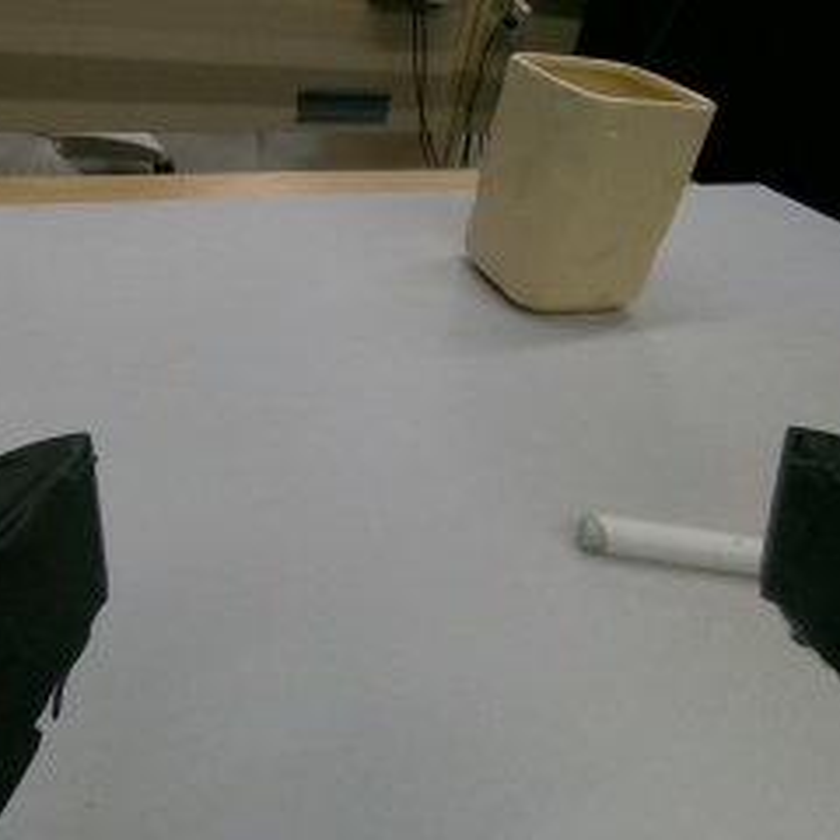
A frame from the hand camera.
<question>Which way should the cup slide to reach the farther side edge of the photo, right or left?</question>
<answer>left</answer>
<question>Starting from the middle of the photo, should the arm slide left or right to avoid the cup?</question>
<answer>left</answer>
